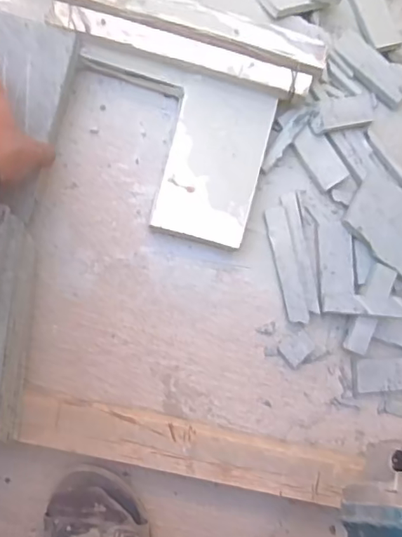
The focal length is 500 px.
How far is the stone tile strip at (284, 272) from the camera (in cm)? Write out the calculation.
Opposite edges: (272, 207), (299, 323)
Physical size ~ 13.2 cm
Size in pixels = sqrt((299 - 272)**2 + (323 - 207)**2) = 119 px
Distance from the camera = focal length * physical size / size in pixels = 500 * 13.2 / 119 = 55.5 cm
